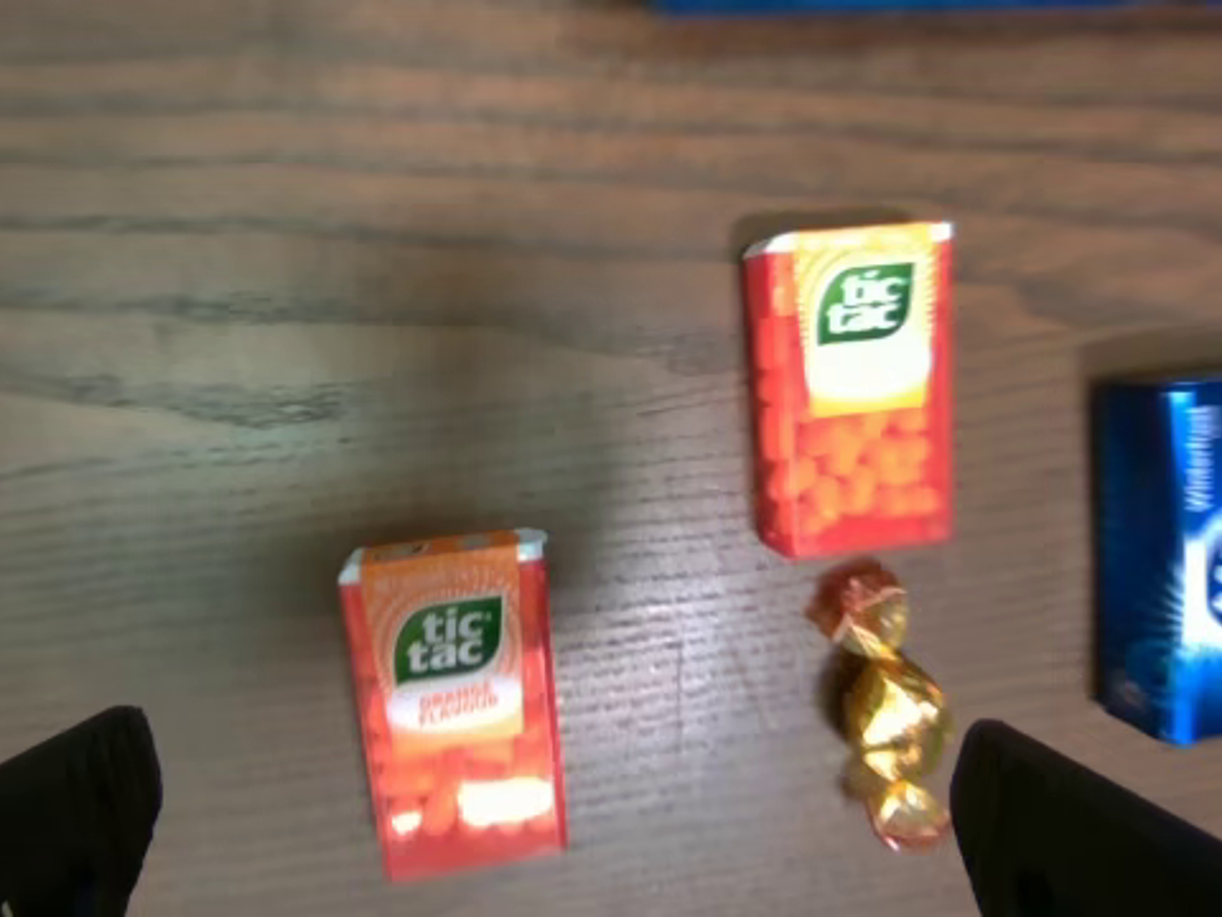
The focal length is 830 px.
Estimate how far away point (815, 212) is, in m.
0.173
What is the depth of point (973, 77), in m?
0.174
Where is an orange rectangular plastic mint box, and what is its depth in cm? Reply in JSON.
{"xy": [456, 701], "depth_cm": 15.8}
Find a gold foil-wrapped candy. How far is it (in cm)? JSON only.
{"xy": [884, 714], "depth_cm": 17.2}
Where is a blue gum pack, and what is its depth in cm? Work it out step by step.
Position in the image: (1215, 546)
Opposite edges: (1211, 379), (1215, 735)
Apparent size = √((1215 - 1211)² + (735 - 379)²) = 356 px
Physical size ≈ 7.6 cm
Depth = focal length × physical size / apparent size = 830 × 7.6 / 356 = 17.7 cm
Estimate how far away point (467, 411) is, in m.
0.167
